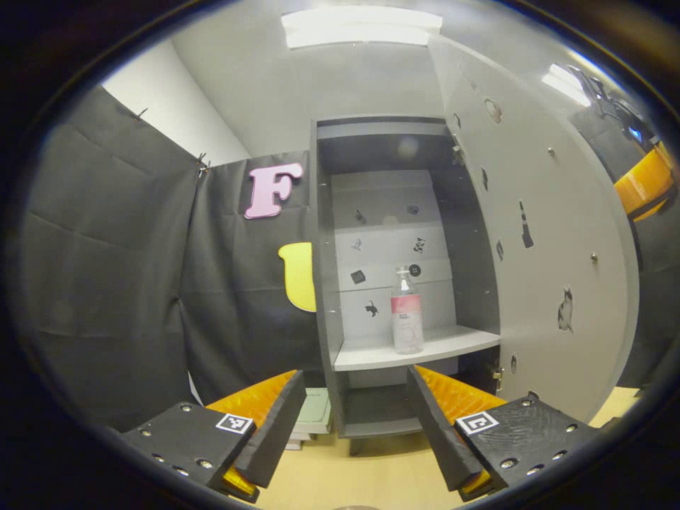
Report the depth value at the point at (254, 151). 261.5 centimetres.
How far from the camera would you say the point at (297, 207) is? 104.4 centimetres.
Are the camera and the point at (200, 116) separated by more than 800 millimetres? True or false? True.
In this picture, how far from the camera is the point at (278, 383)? 11.9 centimetres.
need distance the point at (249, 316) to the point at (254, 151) 265.7 centimetres.
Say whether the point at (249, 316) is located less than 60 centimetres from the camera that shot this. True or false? False.
